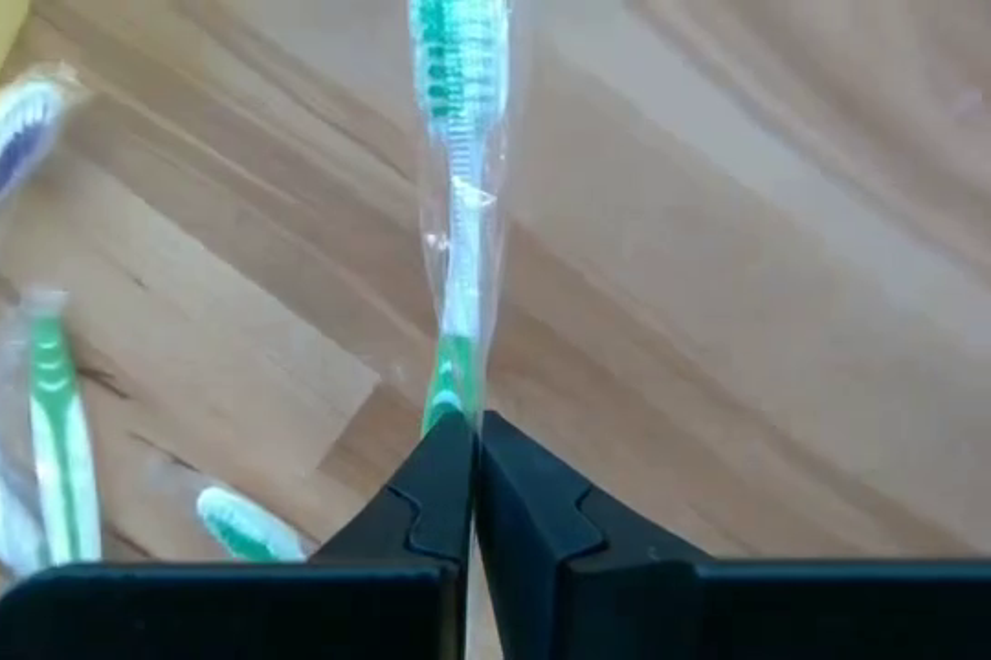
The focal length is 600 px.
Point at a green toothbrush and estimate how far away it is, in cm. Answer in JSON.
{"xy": [65, 461], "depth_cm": 17.2}
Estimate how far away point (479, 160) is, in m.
0.142
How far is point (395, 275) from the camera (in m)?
0.150
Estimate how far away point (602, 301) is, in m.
0.143
